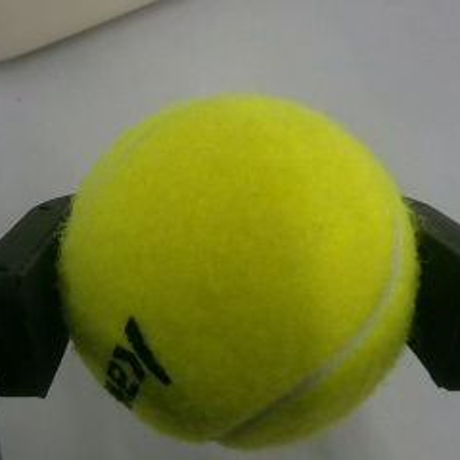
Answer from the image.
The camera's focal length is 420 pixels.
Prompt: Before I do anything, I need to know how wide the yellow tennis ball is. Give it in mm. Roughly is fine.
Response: 63 mm

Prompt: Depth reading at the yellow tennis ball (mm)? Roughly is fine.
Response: 64 mm

